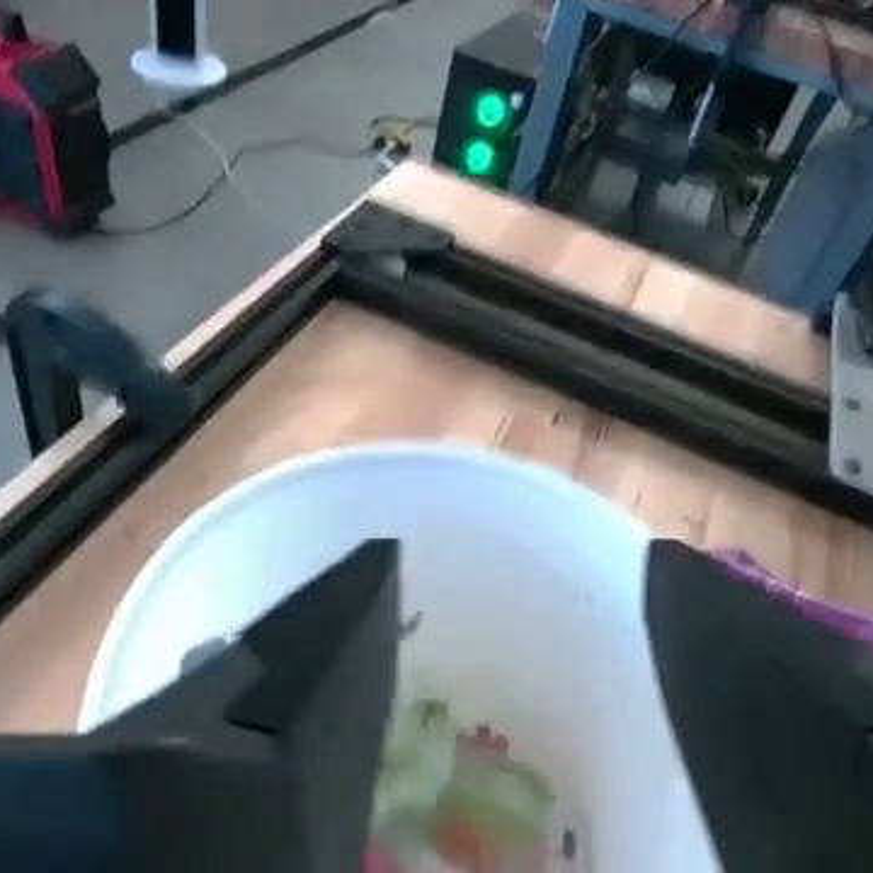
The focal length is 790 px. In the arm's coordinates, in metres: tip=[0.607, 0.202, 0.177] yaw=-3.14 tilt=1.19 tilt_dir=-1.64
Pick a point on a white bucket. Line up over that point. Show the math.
White bucket: pixel (178, 636)
Going straight down, the gripper lands: below the picture
Gap right in the picture ≈ -0.065 m
Gap up in the picture ≈ 0.040 m
Picture right, in the arm's axes = (cos(yaw), sin(yaw)) = (cos(-3.14), sin(-3.14)) = (-1.000, -0.002)
Picture up, in the arm's axes = (-sin(yaw), cos(yaw)) = (0.002, -1.000)
Move = gap right * picture right + gap up * picture up = -0.065 * (-1.000, -0.002) + 0.040 * (0.002, -1.000) = (0.065, -0.040) m
Goal = tip + move = (0.607, 0.202) + (0.065, -0.040) = (0.672, 0.162) m
Distance to move = sqrt(0.065^2 + (-0.040)^2) = 0.076 m
Lined up already (within 0.02 m)? 0.076 >= 0.02, so no
